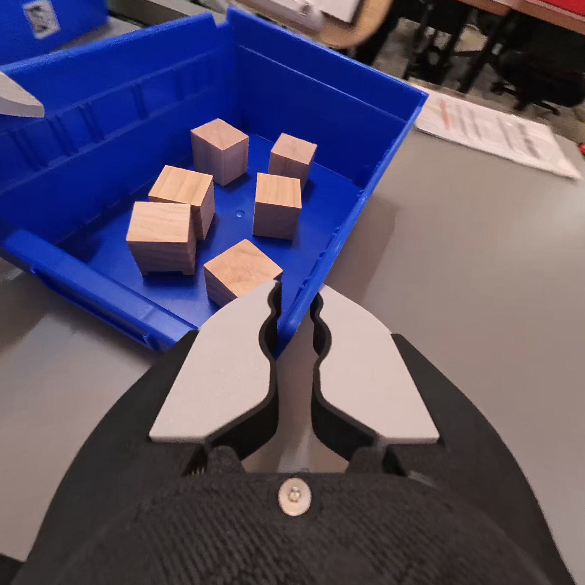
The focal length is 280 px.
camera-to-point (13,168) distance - 18 cm
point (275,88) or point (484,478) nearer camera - point (484,478)
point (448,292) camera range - 27 cm
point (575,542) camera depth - 17 cm
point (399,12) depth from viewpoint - 129 cm
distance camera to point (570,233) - 37 cm
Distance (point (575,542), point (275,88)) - 44 cm
